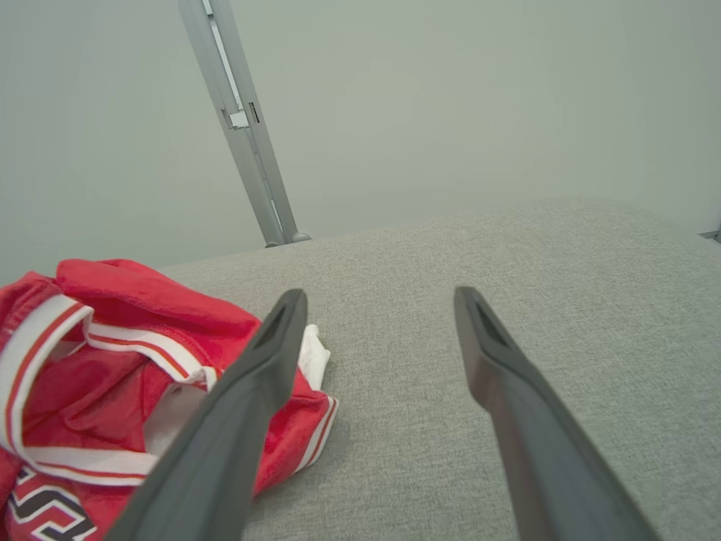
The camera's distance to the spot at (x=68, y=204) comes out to 71.9 centimetres.
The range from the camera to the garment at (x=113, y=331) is 19.8 centimetres.
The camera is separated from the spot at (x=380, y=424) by 21.4 centimetres.
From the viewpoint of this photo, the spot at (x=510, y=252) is 34.4 centimetres away.
